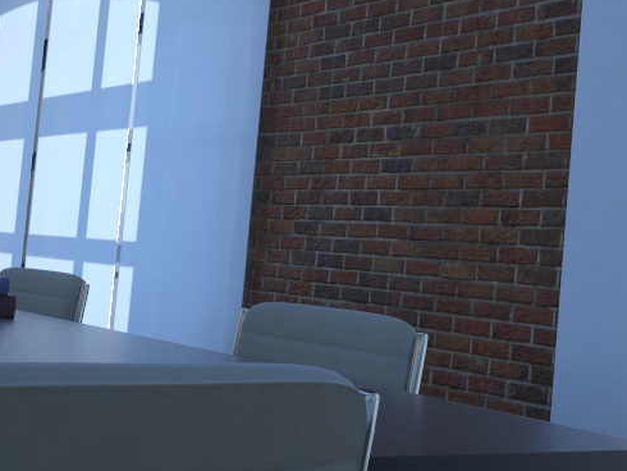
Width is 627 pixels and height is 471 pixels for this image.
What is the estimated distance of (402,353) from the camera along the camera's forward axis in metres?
2.18

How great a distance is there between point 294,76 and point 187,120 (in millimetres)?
805

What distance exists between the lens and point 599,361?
357 centimetres

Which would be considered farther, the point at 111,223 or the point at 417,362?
the point at 111,223

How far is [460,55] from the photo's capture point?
4287 millimetres

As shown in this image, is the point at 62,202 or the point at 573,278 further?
the point at 62,202

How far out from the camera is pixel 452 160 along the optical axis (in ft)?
14.0

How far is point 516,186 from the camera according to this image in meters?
4.01

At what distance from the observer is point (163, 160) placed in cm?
585

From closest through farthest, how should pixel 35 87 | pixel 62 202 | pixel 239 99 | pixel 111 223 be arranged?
pixel 239 99, pixel 111 223, pixel 62 202, pixel 35 87

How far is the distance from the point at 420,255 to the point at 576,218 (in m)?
0.81

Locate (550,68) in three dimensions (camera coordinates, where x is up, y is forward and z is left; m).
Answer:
(0.58, 3.93, -0.82)

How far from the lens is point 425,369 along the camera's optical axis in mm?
4287

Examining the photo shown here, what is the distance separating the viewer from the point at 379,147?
15.1 ft

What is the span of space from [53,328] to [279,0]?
300 centimetres

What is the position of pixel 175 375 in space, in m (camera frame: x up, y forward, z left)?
(-0.09, 0.76, 0.09)

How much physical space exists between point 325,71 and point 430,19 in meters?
0.66

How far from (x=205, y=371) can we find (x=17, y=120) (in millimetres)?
6966

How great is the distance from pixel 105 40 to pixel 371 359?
15.3 feet

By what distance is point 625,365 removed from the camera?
11.5ft

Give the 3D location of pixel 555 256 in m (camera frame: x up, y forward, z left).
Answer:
(-0.07, 3.84, -0.81)

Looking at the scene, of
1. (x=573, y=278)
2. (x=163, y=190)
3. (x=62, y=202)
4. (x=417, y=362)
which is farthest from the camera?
(x=62, y=202)

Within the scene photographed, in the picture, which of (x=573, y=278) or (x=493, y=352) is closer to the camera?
(x=573, y=278)
